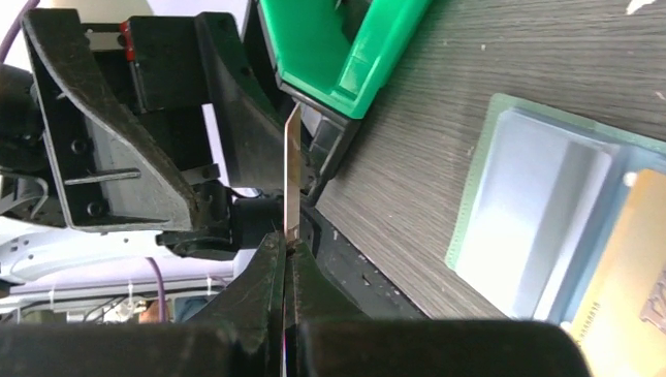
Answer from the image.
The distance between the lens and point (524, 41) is 228 mm.
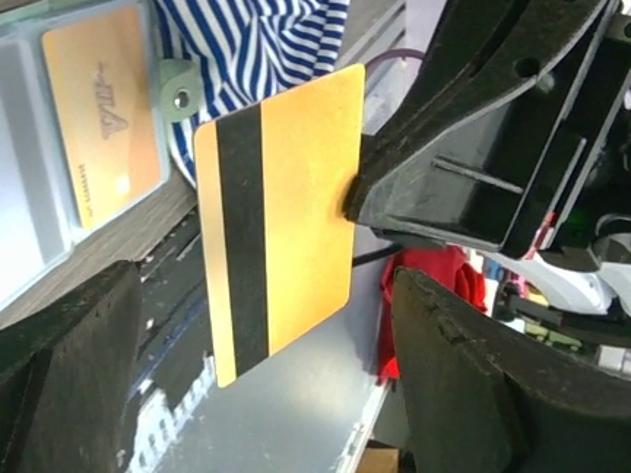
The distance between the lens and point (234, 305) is 168 mm.
